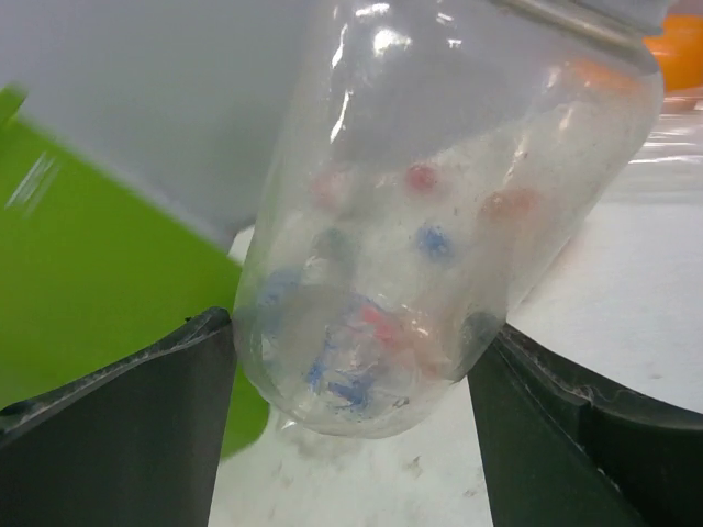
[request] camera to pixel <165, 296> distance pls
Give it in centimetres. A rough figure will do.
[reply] 53
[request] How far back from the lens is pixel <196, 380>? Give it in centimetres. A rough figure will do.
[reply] 11
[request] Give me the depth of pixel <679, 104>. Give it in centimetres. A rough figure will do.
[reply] 33
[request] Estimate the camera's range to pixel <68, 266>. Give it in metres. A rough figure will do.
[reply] 0.45
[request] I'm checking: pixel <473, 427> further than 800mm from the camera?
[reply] no
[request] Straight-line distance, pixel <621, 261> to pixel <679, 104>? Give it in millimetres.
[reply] 120
